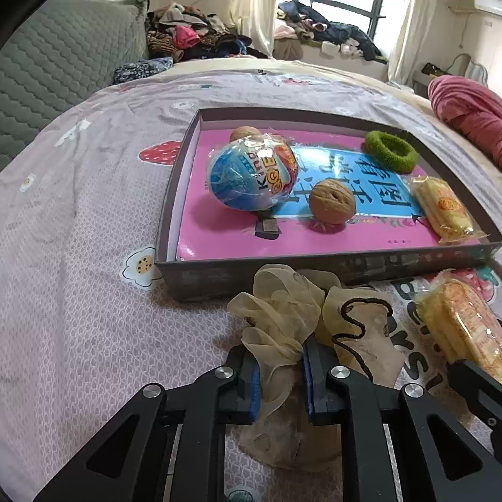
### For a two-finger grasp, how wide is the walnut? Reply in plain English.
Just about 33 millimeters.

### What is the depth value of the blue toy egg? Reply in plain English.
Maybe 138 millimeters.

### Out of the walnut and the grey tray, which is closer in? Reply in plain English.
Closer: the grey tray

